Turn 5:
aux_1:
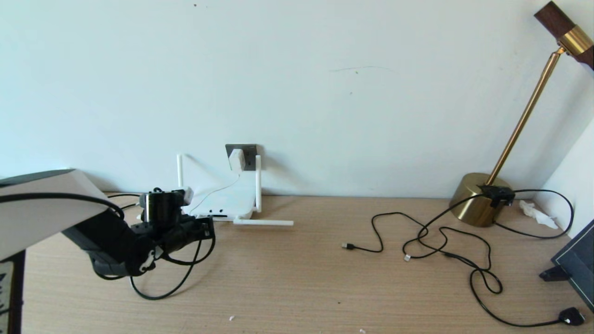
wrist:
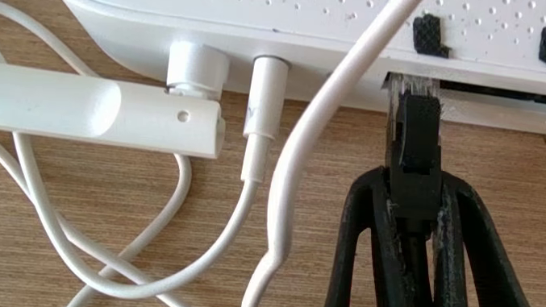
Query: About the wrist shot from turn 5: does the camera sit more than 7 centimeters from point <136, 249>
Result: Yes.
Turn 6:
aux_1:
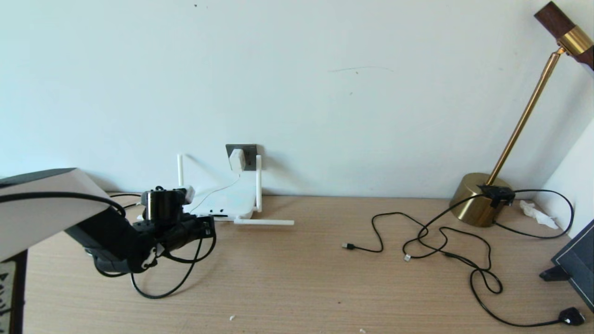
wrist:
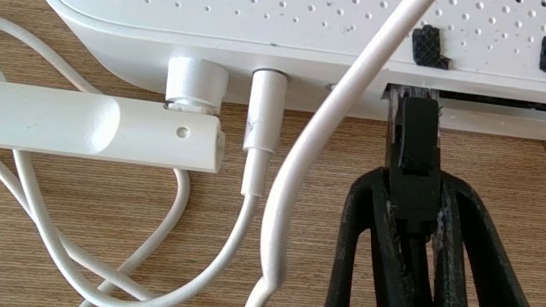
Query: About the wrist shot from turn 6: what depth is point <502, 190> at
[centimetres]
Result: It's roughly 15.0 centimeters from the lens.
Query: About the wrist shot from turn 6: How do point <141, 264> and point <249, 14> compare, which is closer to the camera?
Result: Pretty sure it's point <249, 14>.
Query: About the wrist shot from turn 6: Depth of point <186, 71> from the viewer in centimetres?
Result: Point <186, 71> sits about 13.2 centimeters away.
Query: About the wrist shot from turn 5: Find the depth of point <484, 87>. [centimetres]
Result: Around 13.8 centimeters.
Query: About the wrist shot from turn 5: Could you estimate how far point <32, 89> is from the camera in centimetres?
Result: 13.2 centimeters from the camera.
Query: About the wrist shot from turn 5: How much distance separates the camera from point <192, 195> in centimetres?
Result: It's 15.6 centimeters away.
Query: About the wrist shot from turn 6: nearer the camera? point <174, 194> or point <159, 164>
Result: Point <159, 164>, it seems.
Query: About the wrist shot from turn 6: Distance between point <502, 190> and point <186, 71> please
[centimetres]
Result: Roughly 9.5 centimeters in a straight line.
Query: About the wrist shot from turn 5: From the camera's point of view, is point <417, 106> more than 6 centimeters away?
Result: Yes.
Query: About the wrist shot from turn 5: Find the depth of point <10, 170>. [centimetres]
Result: Looks like 15.5 centimeters.
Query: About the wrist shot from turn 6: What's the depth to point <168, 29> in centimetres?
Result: Close to 12.6 centimeters.
